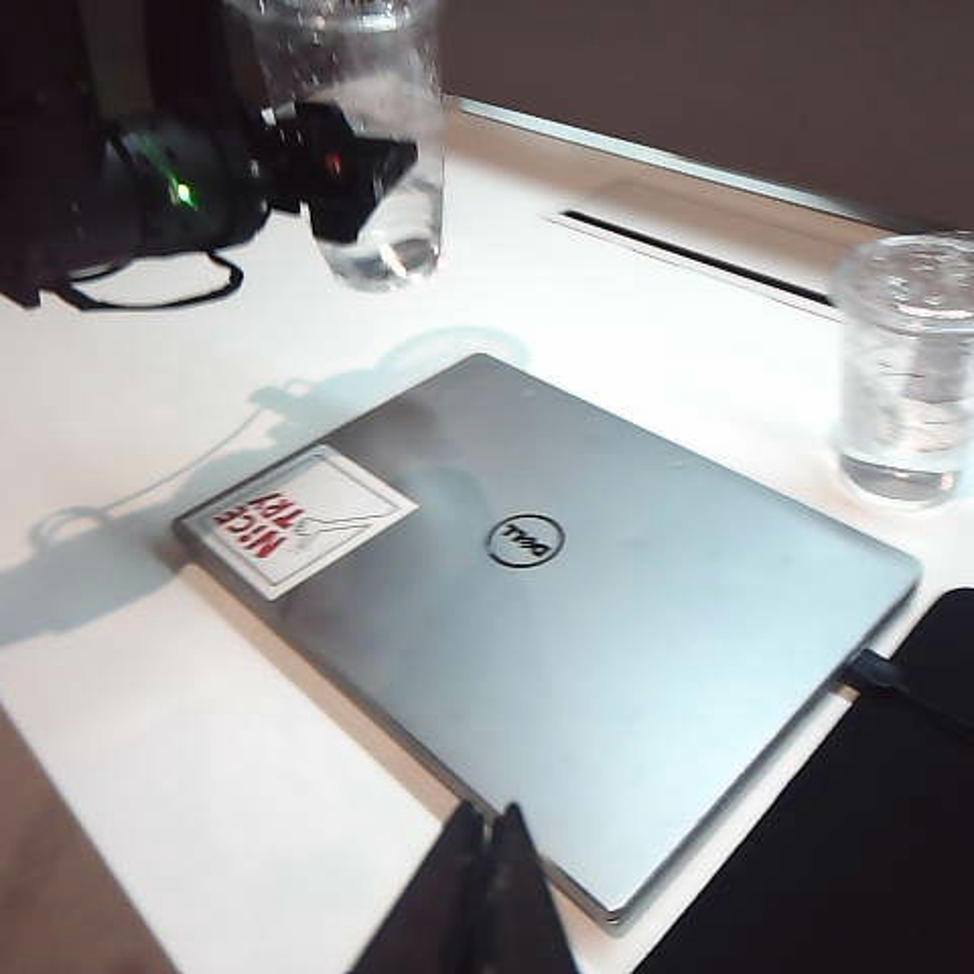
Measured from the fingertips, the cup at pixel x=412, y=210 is 43.2 centimeters away.
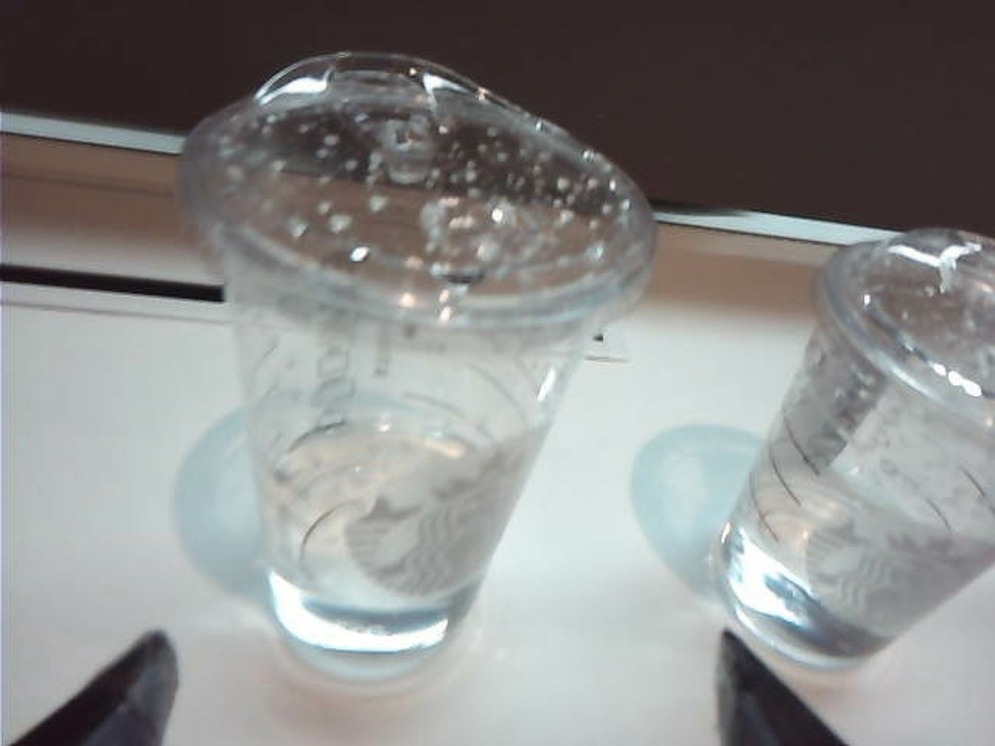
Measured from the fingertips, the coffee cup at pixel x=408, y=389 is 5.4 centimeters away.
